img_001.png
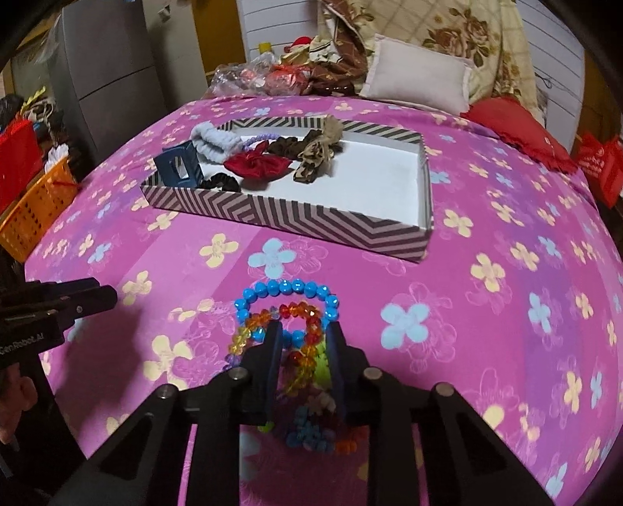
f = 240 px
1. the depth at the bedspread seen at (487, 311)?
142 mm
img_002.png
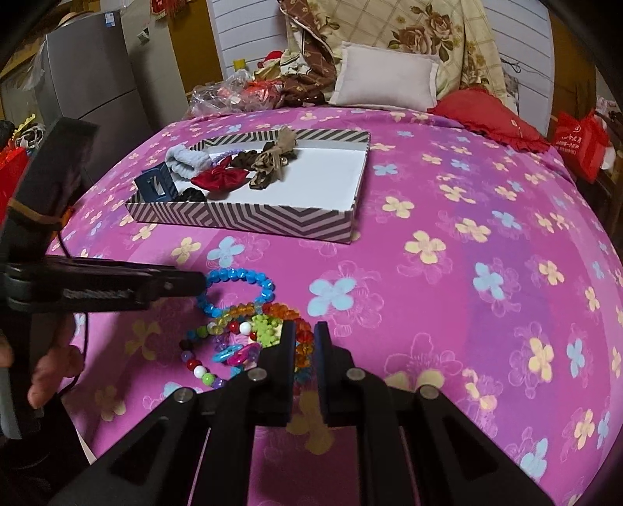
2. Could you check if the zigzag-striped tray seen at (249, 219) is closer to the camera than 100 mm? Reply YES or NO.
NO
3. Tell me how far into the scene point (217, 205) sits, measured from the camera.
223 mm
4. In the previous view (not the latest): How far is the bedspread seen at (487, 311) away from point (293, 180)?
240 mm
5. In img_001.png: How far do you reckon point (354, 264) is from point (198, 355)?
134 mm
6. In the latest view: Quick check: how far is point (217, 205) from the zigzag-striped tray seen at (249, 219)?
37 mm
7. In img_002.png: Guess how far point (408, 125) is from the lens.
438 mm
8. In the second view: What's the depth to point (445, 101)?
551 mm
